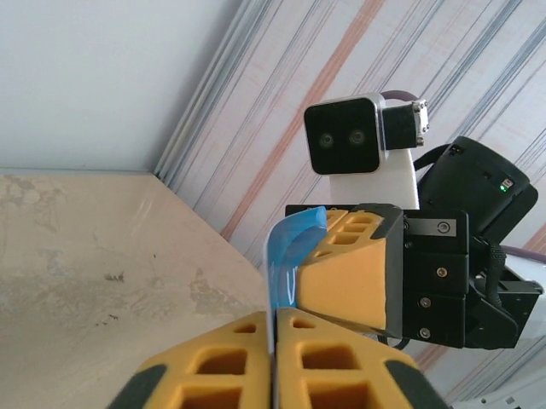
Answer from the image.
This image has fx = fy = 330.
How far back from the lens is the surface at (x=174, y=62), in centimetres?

80.3 centimetres

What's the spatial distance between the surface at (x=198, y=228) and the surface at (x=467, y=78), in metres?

0.629 metres

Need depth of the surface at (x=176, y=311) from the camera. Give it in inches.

20.0 inches

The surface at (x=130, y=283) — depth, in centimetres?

50.4 centimetres

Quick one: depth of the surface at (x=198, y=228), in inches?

29.8 inches

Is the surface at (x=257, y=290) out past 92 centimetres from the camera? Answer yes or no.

no

